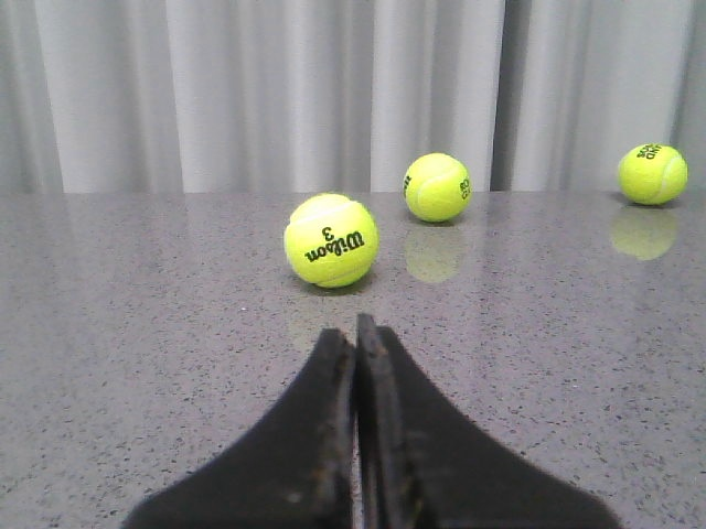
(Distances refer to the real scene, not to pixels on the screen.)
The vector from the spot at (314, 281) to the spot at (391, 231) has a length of 16.1 cm.
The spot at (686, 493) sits 21.5 cm from the camera.
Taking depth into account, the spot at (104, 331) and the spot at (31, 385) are 5.9 cm apart.
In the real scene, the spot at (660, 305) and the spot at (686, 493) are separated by 18.1 cm, point to point.
